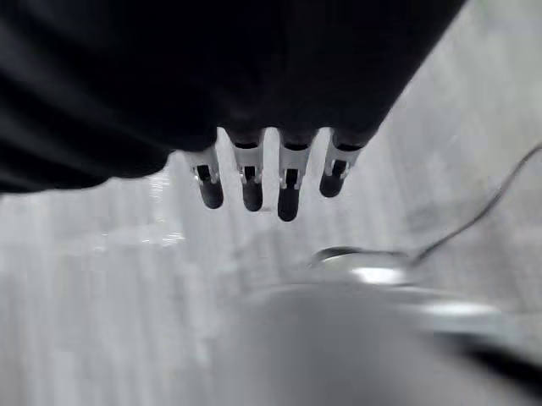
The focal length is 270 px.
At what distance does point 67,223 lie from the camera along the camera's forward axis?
30.35 inches

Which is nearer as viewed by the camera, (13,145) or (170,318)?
(13,145)

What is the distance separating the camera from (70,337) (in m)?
0.733

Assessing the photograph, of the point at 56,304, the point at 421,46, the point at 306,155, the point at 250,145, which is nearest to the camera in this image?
the point at 421,46

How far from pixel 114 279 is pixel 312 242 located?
527 millimetres

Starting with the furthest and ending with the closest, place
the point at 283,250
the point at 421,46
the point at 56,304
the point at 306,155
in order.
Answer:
the point at 56,304, the point at 283,250, the point at 306,155, the point at 421,46

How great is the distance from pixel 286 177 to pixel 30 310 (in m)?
0.953

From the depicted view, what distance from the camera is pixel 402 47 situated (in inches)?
2.37

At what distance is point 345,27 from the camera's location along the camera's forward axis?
2.12 inches

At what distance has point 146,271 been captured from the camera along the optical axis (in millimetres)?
699

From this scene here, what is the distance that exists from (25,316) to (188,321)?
529 mm

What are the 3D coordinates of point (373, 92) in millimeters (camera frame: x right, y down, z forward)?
(32, -34, 74)

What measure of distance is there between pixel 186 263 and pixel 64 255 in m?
0.377

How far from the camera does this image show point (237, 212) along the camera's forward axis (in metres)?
0.651

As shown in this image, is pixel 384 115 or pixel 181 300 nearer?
pixel 384 115

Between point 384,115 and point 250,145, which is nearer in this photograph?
point 384,115

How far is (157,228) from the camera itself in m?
0.708

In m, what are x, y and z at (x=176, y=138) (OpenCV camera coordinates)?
(-0.021, -0.020, 0.069)

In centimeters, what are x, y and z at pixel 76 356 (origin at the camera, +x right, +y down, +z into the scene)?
(-48.8, 37.8, 72.1)

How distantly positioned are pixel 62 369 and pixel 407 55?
987 mm

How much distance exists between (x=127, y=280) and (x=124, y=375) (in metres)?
0.238

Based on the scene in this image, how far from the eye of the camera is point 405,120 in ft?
1.905

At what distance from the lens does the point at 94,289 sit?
0.726 m
